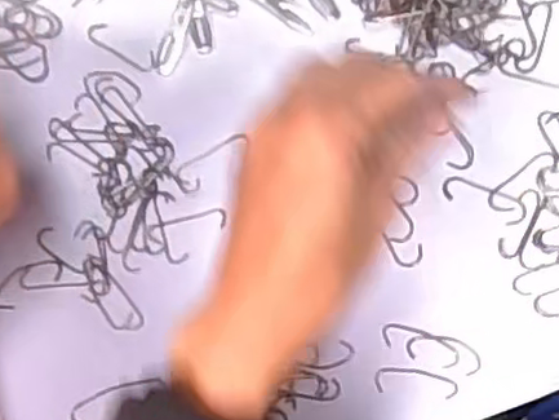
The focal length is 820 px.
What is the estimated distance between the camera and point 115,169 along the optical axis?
18.03 inches

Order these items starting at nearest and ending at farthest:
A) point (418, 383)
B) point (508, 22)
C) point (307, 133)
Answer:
point (307, 133) → point (418, 383) → point (508, 22)

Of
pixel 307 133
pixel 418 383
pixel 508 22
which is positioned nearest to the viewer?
pixel 307 133

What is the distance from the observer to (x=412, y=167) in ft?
1.44

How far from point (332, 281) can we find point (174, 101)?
0.20 metres

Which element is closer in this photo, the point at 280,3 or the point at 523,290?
the point at 523,290

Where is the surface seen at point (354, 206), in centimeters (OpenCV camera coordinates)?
(2.7, -0.1, 29.7)

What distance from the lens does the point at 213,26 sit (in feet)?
1.56

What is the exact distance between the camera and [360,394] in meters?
0.41

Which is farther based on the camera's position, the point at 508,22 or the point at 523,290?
the point at 508,22

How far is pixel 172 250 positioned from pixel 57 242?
60 mm

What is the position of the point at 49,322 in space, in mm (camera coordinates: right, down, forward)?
(-116, 59, 436)

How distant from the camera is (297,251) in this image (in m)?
0.29

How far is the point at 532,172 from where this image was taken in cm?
42.7

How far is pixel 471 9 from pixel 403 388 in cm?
21.0

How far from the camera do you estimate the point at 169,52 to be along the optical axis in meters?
0.47

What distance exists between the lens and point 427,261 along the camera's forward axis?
16.65 inches

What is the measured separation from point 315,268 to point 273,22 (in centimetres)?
21.8

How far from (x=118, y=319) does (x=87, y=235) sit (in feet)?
0.16

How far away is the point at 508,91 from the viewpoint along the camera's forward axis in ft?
1.45

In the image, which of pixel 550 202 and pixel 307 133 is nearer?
pixel 307 133

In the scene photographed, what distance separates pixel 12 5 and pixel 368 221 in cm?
28.3

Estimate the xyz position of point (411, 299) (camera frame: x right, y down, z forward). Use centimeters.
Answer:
(6.8, 4.6, 41.8)
